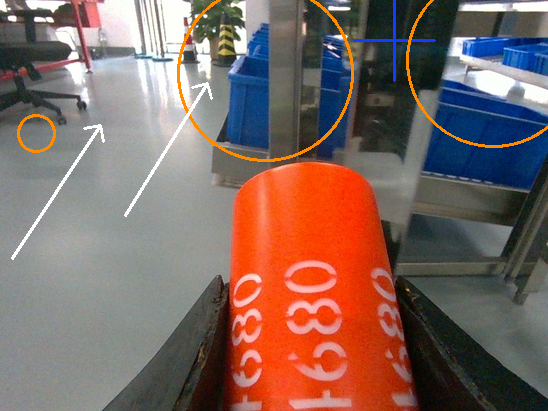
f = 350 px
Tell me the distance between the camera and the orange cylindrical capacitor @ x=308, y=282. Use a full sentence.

The z-distance from the camera to the orange cylindrical capacitor @ x=308, y=282 is 74 millimeters.

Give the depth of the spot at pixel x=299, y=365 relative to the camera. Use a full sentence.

From the look of it, the spot at pixel x=299, y=365 is 67 millimeters from the camera.

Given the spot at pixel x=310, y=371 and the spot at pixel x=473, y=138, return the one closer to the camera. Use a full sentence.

From the camera's viewpoint, the closer of the spot at pixel x=310, y=371 and the spot at pixel x=473, y=138 is the spot at pixel x=310, y=371.

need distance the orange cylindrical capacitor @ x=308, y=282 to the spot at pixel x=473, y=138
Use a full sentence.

The orange cylindrical capacitor @ x=308, y=282 and the spot at pixel x=473, y=138 sit about 914 millimeters from each other.

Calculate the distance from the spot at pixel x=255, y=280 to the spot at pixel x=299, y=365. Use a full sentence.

A string stretched from the spot at pixel x=255, y=280 to the spot at pixel x=299, y=365 would measure 21 millimeters.

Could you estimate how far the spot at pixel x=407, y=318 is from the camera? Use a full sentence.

The spot at pixel x=407, y=318 appears at a camera distance of 78 millimeters.

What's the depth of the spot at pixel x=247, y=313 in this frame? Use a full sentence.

The spot at pixel x=247, y=313 appears at a camera distance of 76 millimeters.

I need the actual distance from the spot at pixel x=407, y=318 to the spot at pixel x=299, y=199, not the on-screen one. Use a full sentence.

A straight line from the spot at pixel x=407, y=318 to the spot at pixel x=299, y=199 would be 37 millimeters long.

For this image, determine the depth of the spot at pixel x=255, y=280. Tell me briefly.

The spot at pixel x=255, y=280 sits 79 millimeters from the camera.

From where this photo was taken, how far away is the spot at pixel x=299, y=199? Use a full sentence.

Looking through the camera, the spot at pixel x=299, y=199 is about 86 millimeters away.

